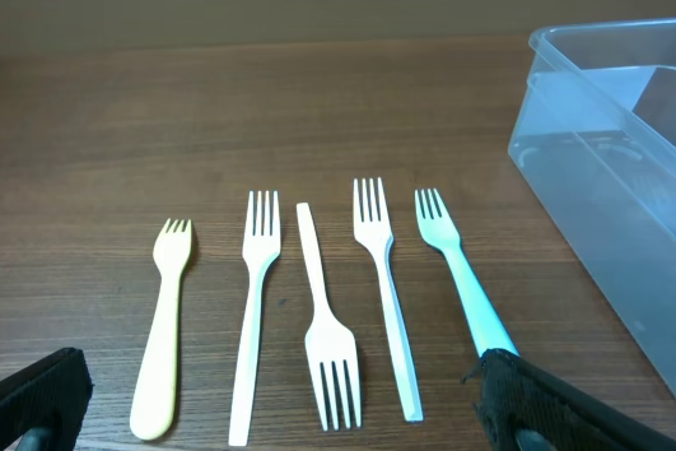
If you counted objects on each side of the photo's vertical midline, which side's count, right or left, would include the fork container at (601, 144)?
Right
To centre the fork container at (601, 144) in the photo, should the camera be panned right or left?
Right
